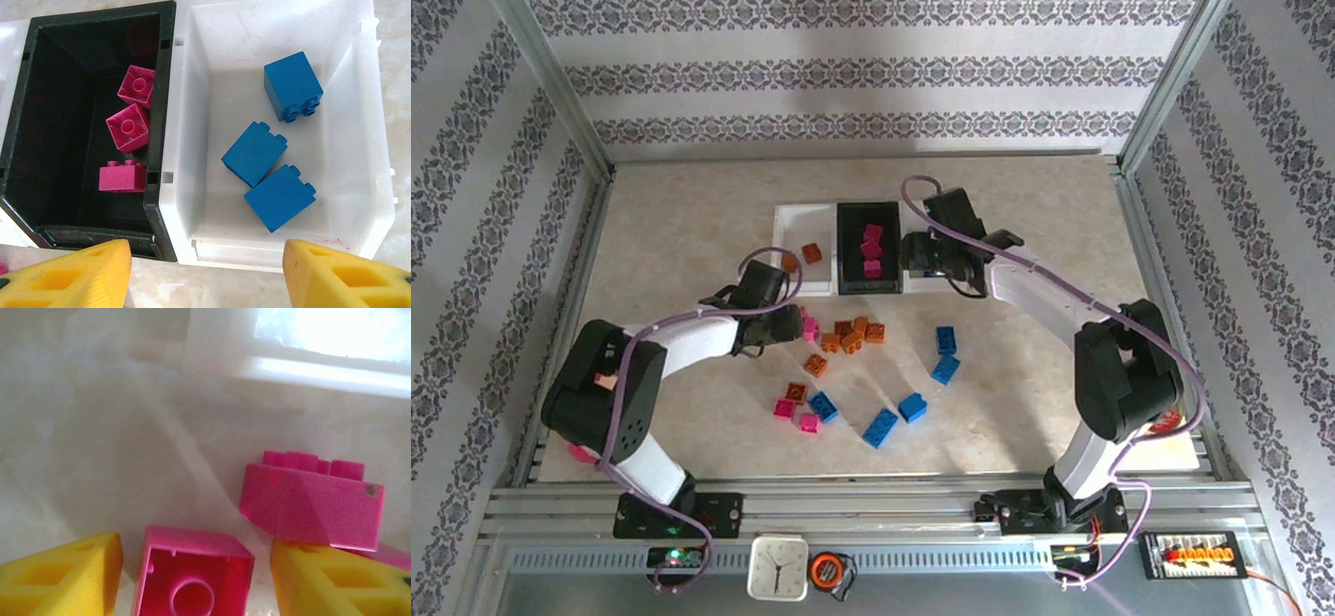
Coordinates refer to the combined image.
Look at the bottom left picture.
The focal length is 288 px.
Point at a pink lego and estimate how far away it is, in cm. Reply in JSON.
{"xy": [193, 579], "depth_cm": 8.1}
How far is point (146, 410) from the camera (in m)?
0.101
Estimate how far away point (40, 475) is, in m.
0.095
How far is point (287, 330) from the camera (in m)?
0.069
